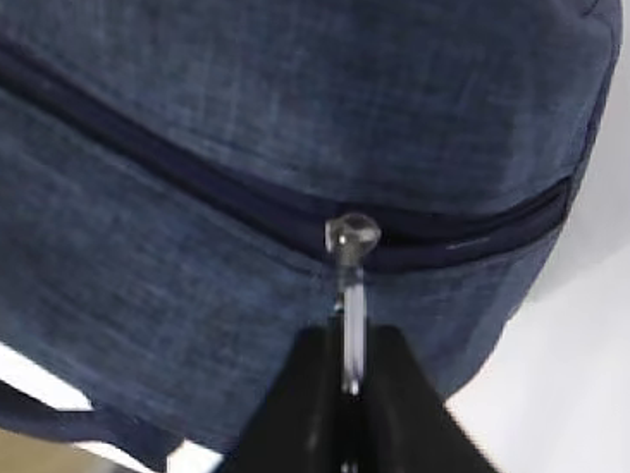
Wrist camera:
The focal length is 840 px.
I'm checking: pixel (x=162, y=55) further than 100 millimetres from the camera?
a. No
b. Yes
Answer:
b
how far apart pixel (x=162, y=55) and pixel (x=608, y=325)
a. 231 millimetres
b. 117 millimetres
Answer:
a
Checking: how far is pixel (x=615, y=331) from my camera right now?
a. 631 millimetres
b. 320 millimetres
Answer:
b
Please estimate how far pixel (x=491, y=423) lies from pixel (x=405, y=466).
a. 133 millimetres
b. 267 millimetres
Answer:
b
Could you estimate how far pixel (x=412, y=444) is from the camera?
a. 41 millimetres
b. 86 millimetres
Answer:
b
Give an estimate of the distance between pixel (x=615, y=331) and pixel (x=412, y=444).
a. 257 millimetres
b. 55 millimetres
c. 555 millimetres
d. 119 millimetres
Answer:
a
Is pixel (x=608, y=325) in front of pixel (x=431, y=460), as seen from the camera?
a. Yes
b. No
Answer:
b
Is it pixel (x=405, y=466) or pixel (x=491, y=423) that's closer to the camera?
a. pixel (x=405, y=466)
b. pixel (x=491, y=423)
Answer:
a
